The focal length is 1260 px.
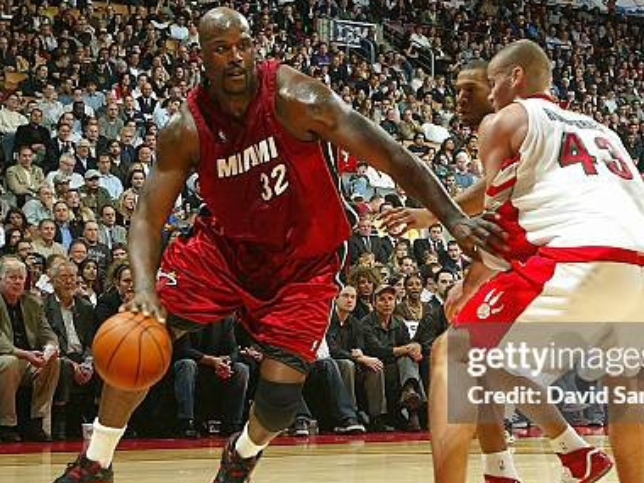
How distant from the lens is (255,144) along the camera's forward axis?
13.1 ft

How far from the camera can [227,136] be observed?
4.01m

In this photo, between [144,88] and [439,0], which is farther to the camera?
[439,0]

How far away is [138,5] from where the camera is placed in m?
16.4

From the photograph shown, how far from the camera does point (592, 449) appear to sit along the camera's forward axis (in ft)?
15.3

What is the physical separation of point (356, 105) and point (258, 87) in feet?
36.3

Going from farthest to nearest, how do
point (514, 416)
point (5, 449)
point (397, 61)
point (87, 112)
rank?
point (397, 61) > point (87, 112) > point (514, 416) > point (5, 449)

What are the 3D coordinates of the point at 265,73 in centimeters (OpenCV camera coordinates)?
(-18, -54, 404)

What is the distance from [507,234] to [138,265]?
45.2 inches

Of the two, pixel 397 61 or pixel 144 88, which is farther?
pixel 397 61

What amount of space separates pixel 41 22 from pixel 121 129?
2509mm

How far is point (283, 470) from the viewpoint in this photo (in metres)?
6.41

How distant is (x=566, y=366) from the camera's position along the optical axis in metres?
3.66

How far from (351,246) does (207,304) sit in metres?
6.71

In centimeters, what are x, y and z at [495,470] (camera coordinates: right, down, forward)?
(60, 80, 436)

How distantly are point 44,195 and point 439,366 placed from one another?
24.1 ft

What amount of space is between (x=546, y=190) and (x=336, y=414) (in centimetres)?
566

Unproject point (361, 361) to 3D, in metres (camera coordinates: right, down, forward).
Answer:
(0.29, 0.88, 9.14)

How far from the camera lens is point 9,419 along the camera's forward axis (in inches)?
315

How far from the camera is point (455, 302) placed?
14.5 ft

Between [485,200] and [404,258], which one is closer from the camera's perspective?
[485,200]

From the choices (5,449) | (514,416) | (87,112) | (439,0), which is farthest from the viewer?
(439,0)

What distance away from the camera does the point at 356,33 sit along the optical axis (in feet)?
61.1
